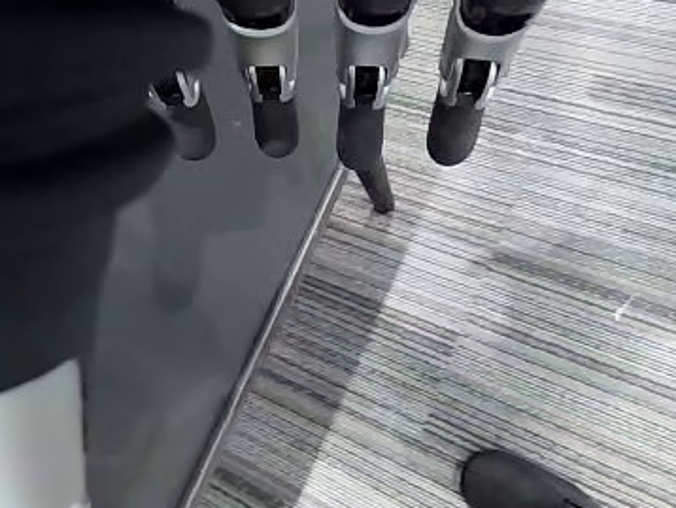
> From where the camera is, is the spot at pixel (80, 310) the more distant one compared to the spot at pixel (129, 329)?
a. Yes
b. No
b.
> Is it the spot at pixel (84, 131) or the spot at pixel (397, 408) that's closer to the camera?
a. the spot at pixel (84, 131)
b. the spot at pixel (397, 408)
a.
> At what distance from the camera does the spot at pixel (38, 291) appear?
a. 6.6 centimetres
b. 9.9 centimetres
a.
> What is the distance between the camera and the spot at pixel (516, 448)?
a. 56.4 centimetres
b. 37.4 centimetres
a.
